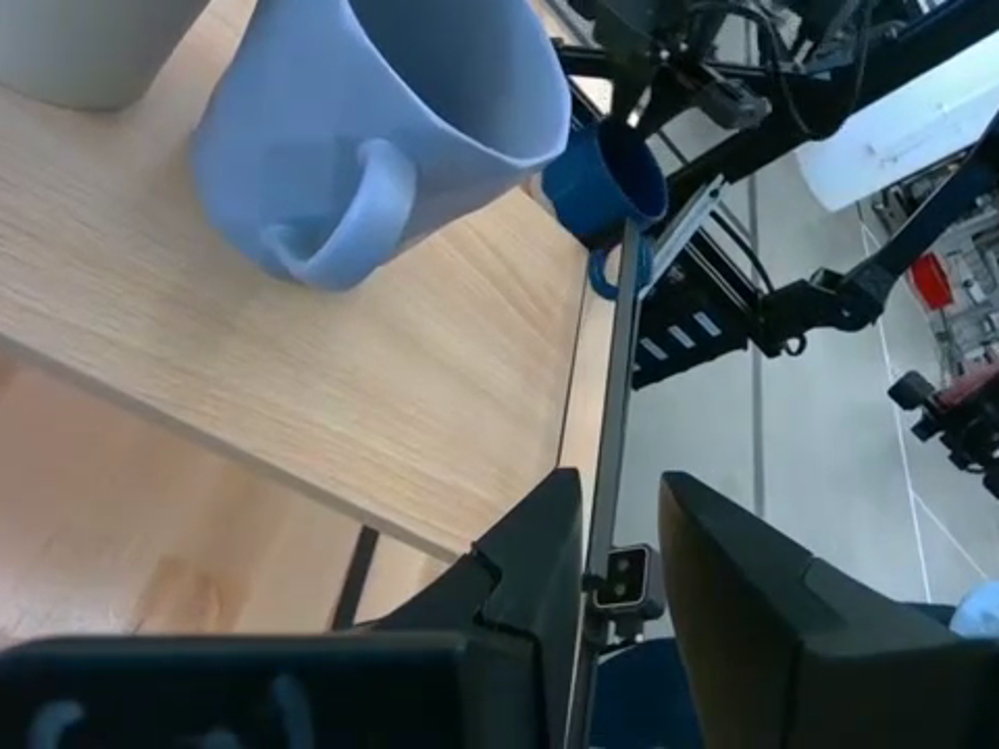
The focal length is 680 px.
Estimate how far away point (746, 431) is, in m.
2.349
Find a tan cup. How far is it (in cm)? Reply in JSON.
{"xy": [78, 53], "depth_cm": 18.1}
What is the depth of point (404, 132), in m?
0.164
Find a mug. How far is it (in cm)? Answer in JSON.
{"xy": [386, 113], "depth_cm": 16.2}
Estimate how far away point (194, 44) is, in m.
0.239
